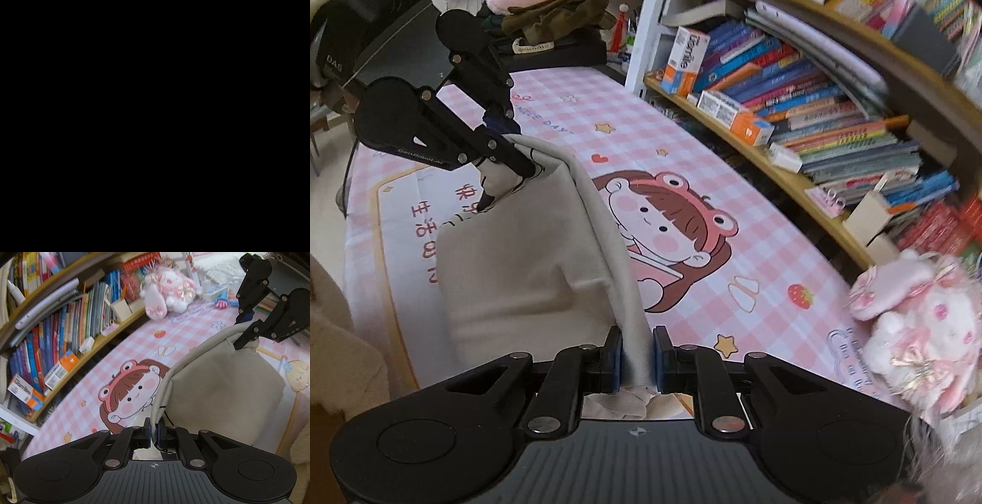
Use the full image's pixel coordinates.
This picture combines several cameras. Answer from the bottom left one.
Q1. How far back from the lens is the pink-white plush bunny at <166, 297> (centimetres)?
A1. 41.1

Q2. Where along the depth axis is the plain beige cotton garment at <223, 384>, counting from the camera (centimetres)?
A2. 15.4

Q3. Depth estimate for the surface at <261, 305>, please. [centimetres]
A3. 32.9

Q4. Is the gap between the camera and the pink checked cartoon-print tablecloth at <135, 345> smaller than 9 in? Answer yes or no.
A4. no

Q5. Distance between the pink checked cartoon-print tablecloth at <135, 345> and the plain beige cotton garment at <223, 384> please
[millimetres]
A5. 332

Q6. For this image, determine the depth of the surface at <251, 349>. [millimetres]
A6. 165

